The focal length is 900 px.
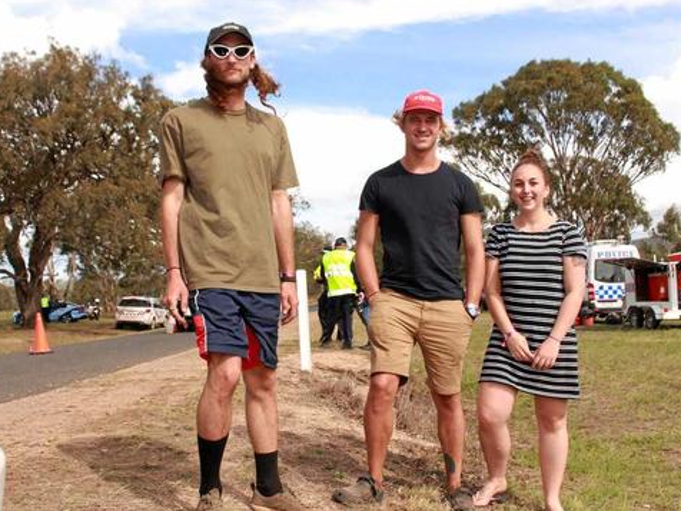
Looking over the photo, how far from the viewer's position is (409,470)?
5.30 metres

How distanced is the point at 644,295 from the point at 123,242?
19.4 m

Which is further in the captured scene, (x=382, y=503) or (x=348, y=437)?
(x=348, y=437)

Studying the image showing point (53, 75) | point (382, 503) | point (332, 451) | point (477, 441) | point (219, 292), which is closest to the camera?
point (219, 292)

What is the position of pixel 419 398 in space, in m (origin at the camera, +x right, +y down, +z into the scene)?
(0.81, 1.45, 9.22)

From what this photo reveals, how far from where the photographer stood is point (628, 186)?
122 ft

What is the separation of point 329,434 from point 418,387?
415 centimetres

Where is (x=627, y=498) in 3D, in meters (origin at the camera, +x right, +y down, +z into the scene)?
(1.55, 1.32, 4.95)

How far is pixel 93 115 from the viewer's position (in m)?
34.0

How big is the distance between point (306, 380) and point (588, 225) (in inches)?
1196

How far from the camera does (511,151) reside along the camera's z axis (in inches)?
1486

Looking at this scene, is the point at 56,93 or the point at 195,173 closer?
the point at 195,173

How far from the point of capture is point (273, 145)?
3829 mm

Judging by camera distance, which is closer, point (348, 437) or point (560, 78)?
point (348, 437)

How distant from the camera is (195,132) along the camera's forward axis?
3.64 m

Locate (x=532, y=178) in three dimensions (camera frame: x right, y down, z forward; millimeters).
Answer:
(929, -373, 4403)

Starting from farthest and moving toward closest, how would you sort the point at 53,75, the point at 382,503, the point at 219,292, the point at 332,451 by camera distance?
the point at 53,75, the point at 332,451, the point at 382,503, the point at 219,292

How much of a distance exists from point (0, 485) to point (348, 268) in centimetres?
1252

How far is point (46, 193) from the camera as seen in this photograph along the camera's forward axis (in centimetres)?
3405

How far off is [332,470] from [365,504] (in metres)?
0.79

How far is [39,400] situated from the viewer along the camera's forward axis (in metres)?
8.01

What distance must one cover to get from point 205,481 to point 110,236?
102ft

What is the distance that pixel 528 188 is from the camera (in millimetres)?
4391
